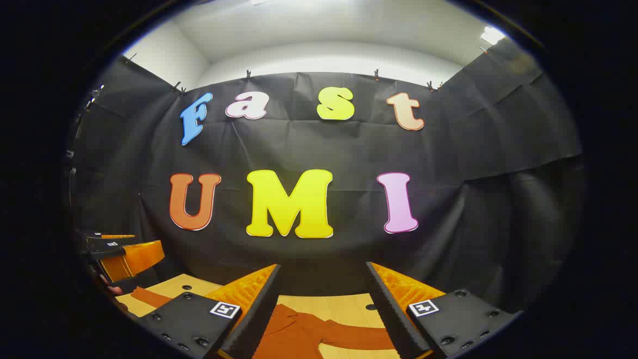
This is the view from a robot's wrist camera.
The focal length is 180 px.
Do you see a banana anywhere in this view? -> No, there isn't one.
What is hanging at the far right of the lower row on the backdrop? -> It's a pinkish-purple letter I.
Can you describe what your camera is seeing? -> My gripper's two orange-and-black fingers reach over a light wooden surface with a reddish-brown garment on it, in front of a black curtain with colourful letters.
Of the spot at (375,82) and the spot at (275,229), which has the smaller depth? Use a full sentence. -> Between the spot at (375,82) and the spot at (275,229), the one more in the foreground is the spot at (275,229).
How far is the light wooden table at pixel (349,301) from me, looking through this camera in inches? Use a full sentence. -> By my estimate, the light wooden table at pixel (349,301) is 23.2 inches from the camera.
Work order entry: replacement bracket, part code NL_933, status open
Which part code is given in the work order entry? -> NL_933
